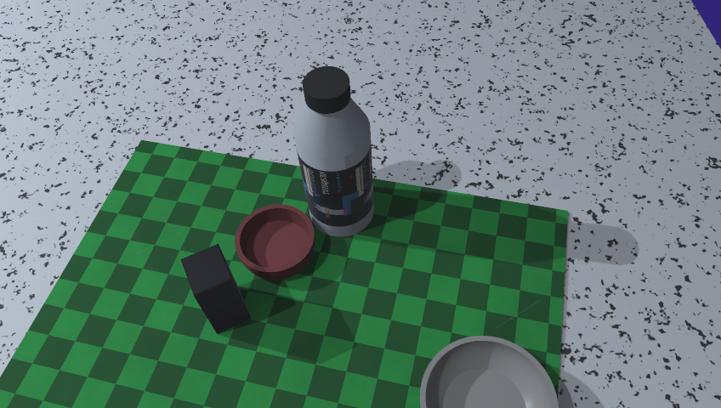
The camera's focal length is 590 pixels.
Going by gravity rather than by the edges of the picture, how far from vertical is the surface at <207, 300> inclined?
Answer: 0 deg
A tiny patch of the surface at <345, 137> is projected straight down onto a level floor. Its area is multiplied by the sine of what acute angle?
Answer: 26 deg
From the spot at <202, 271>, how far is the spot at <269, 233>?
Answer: 3.6 inches
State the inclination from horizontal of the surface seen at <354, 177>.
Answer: 90 deg
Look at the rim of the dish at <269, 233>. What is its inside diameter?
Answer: 2.1 inches
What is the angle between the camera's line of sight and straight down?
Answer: 35 deg
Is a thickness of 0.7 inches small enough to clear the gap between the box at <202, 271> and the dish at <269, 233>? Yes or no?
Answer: no
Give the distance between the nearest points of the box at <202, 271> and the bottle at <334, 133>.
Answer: 3.1 inches
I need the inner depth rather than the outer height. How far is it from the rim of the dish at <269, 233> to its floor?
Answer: 0.6 inches
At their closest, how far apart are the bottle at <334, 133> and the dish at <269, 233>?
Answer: 0.2 inches
